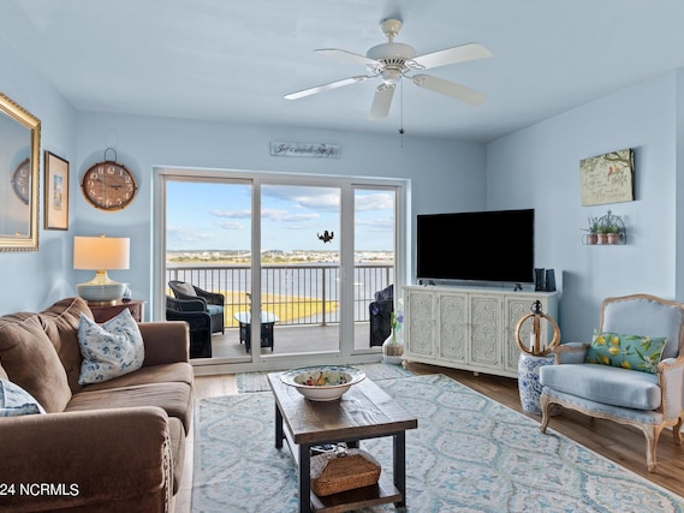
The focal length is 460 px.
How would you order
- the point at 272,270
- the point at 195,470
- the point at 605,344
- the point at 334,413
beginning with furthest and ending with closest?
1. the point at 272,270
2. the point at 605,344
3. the point at 195,470
4. the point at 334,413

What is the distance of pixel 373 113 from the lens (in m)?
2.86

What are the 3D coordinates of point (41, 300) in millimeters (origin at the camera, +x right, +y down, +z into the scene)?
(-2096, 310, 3297)

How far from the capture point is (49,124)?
11.3 feet

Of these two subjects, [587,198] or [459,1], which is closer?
[459,1]

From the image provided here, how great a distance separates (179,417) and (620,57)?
131 inches

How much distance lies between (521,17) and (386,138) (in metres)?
2.57

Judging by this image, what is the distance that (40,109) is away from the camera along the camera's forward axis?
10.6 feet

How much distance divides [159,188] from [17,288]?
184cm

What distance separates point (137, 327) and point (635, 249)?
358 centimetres

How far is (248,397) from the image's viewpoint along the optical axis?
385 centimetres

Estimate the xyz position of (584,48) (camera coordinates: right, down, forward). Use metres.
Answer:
(1.48, -1.26, 2.77)

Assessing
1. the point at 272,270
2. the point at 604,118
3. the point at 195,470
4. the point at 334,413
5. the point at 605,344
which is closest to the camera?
the point at 334,413

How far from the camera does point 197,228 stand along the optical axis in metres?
4.58

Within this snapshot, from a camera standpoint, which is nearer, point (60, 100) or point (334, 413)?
point (334, 413)

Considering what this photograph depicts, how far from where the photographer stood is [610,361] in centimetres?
302

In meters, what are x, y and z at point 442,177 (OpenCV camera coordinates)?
(1.13, -0.89, 5.14)

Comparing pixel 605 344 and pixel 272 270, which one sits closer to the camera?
pixel 605 344

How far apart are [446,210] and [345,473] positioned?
11.8ft

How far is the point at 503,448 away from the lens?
2790mm

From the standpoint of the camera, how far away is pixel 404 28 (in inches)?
99.1

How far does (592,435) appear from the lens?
9.74 feet

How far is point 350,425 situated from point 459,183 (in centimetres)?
380
